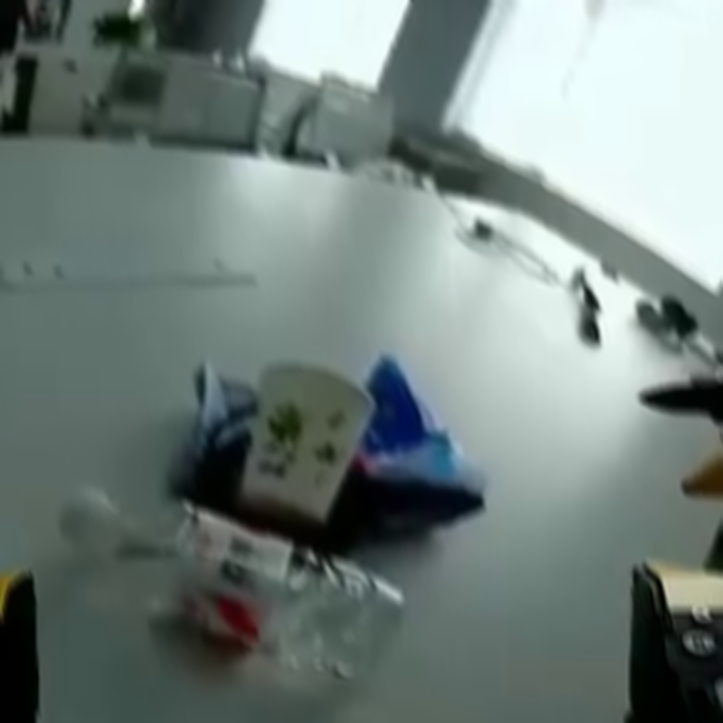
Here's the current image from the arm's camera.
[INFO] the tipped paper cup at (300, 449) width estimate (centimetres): 6
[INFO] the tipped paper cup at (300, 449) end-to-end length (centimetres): 9
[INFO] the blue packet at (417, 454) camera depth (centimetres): 34
